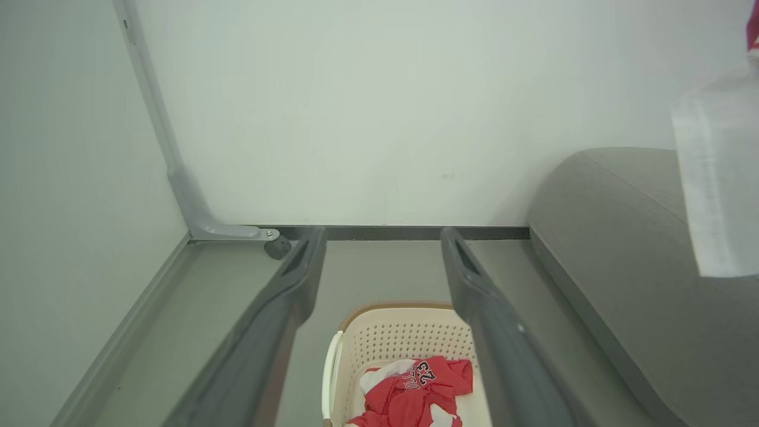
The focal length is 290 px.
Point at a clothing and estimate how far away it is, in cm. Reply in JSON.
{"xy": [412, 389], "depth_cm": 46.5}
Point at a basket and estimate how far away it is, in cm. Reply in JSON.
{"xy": [388, 333], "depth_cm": 48.6}
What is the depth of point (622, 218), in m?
0.481
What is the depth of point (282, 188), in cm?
68.2
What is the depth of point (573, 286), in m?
0.578
